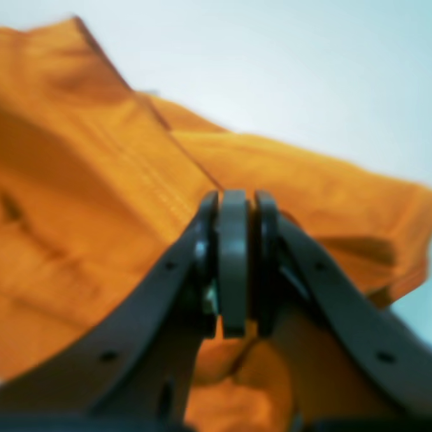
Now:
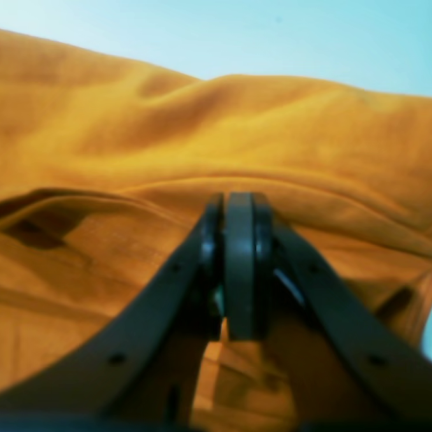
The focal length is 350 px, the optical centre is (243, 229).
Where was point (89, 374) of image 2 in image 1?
on the gripper
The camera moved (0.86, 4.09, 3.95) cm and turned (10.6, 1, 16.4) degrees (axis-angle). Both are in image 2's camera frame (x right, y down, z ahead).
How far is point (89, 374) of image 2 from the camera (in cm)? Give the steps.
In image 1: it moves with the camera, so can't triangulate
Depth by eye ≈ 5.4 cm
